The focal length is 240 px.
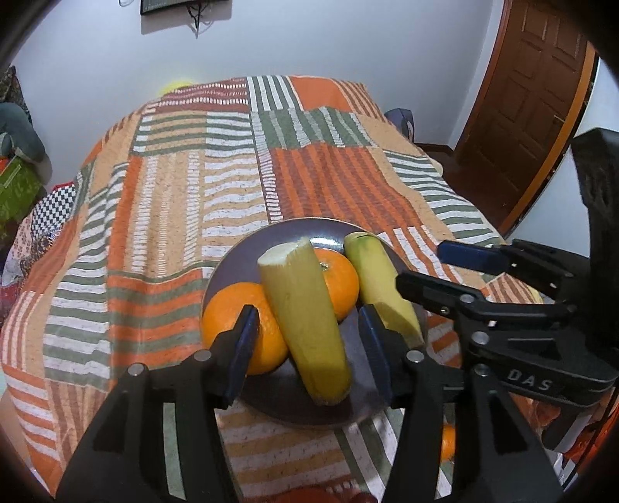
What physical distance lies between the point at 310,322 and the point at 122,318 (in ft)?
0.565

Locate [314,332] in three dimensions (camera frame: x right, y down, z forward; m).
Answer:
(0.002, 0.047, 0.130)

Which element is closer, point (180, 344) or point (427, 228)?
point (180, 344)

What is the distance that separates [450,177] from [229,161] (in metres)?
1.813

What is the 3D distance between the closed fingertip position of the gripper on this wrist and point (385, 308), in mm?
70

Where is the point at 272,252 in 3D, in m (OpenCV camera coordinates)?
(-0.021, 0.001, 0.130)

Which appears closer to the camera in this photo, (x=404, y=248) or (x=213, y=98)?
(x=404, y=248)

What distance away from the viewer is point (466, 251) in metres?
0.141

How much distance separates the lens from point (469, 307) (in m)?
0.087

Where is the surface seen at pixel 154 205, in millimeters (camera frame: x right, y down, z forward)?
(-192, -54, 243)

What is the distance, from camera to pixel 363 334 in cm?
10.3

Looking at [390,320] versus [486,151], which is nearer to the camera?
[390,320]

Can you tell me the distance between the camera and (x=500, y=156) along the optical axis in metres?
1.315

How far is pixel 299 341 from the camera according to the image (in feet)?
0.430

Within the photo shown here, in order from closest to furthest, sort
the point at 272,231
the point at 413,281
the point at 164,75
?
the point at 413,281 → the point at 272,231 → the point at 164,75

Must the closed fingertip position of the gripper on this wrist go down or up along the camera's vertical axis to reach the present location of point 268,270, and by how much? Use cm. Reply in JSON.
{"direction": "up", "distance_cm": 2.4}

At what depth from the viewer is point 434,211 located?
11.84 inches

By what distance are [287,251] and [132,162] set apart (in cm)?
29.5

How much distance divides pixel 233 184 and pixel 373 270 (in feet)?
0.666

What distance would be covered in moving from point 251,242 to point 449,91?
199.6 centimetres

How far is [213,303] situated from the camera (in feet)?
0.483

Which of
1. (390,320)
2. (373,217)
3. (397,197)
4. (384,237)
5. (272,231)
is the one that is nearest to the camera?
(390,320)

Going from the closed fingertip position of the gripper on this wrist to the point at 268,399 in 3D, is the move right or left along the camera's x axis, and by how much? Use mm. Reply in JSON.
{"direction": "left", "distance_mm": 31}

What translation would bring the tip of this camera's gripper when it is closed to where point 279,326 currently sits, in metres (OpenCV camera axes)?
(-0.018, 0.011, 0.006)

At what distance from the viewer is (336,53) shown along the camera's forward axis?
3.064 ft

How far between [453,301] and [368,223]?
17.9cm

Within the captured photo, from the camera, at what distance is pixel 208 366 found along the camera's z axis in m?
0.071
